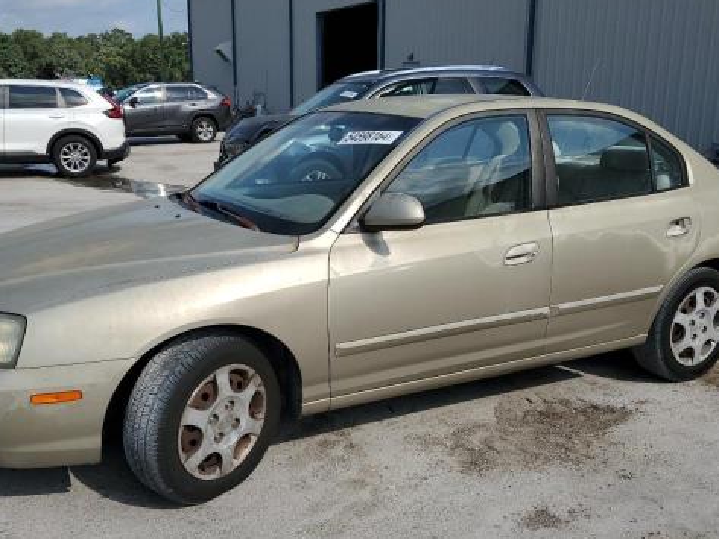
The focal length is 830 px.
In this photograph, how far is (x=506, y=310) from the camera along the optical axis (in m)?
3.84

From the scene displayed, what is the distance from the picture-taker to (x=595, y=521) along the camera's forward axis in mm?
3159

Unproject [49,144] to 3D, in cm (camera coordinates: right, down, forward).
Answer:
(-506, -203, 1356)

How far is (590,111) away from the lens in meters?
4.29

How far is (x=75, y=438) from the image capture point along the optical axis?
3000 mm

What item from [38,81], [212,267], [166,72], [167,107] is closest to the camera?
[212,267]

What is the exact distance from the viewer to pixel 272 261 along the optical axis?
10.8 feet

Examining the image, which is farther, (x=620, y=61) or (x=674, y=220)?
(x=620, y=61)

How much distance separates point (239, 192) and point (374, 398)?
125cm

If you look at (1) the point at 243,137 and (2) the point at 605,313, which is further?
(1) the point at 243,137

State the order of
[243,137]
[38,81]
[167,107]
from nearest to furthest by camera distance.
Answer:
[243,137], [38,81], [167,107]

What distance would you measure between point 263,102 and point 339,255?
2781 cm

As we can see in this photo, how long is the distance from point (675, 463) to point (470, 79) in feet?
24.0

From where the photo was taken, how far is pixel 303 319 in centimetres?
332

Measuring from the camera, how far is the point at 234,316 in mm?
3154

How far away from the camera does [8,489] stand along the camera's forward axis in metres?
3.33

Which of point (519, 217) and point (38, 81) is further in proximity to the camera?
point (38, 81)

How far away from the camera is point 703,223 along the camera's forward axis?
4438 mm

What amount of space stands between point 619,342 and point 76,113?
11.5m

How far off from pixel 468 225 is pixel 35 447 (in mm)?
2020

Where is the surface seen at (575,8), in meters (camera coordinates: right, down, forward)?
(4.48, -5.42, 17.47)

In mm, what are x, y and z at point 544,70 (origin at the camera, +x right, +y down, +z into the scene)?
(4095, -4391, 18526)

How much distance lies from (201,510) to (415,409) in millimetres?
1362
